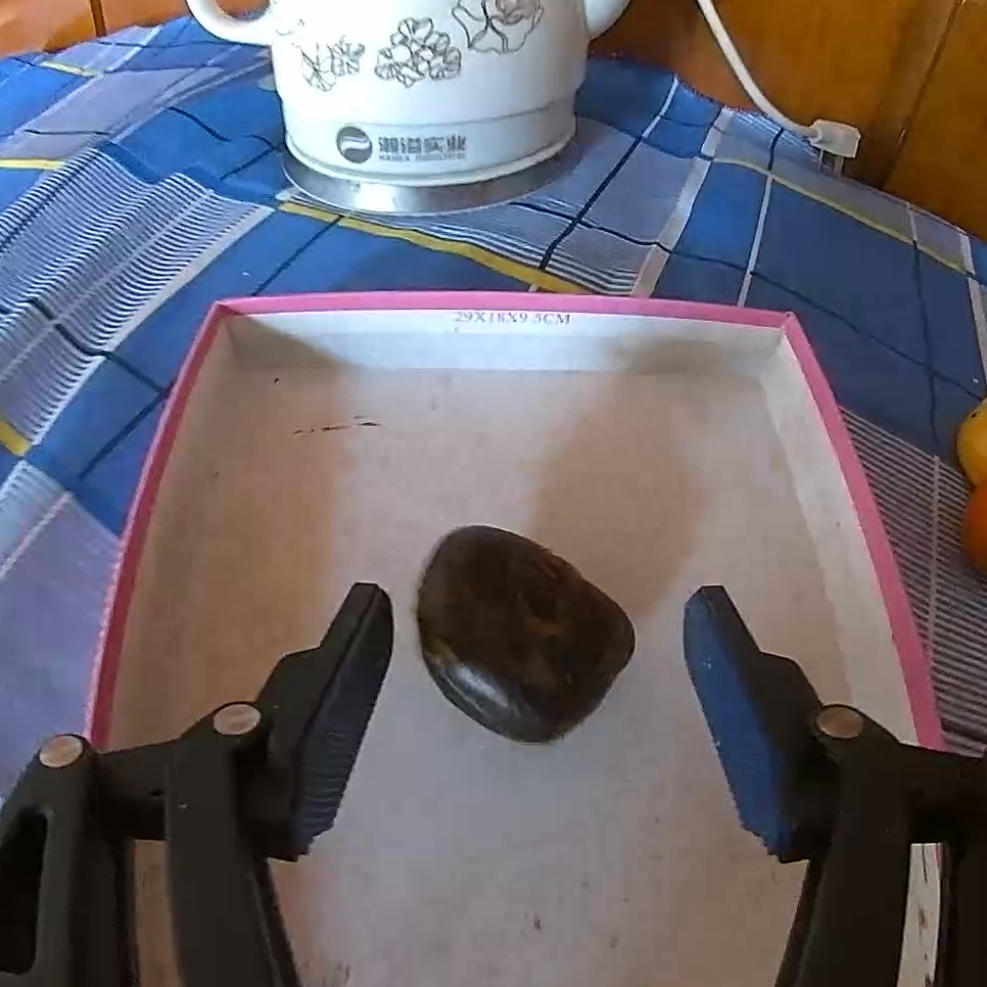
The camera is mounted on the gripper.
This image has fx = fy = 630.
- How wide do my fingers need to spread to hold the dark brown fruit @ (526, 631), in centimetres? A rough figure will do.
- Roughly 5 centimetres.
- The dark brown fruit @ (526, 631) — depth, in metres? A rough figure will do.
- Roughly 0.12 metres.
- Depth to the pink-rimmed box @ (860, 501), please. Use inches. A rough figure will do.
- Roughly 6 inches.
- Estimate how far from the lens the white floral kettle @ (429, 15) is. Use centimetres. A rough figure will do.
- Roughly 19 centimetres.
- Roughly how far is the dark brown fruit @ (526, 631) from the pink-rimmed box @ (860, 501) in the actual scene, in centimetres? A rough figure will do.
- Roughly 10 centimetres.
